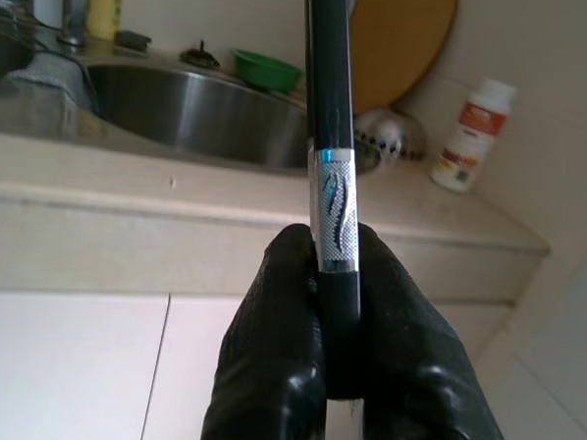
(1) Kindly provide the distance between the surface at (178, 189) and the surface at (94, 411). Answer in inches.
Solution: 8.6 in.
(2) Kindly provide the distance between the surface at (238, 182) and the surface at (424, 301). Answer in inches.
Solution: 10.3 in.
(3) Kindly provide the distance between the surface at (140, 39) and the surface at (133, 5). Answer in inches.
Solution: 2.3 in.
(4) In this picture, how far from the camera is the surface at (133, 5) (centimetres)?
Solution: 64.7 cm.
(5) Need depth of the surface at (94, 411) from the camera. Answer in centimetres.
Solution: 34.5 cm.
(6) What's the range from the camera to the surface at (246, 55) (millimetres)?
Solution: 740 mm.
